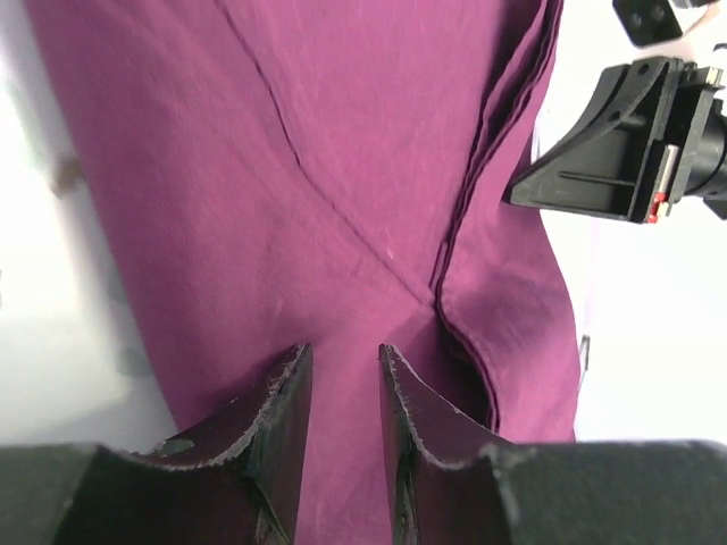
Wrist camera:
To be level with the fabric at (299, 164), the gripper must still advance 0.032 m.
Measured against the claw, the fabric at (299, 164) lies left.
